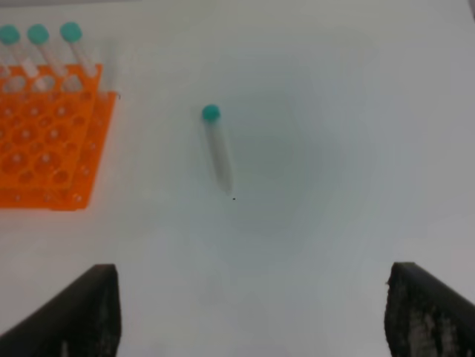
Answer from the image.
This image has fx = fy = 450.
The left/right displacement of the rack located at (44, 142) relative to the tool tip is 20.1 centimeters left.
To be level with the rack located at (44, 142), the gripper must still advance 34.9 centimeters.
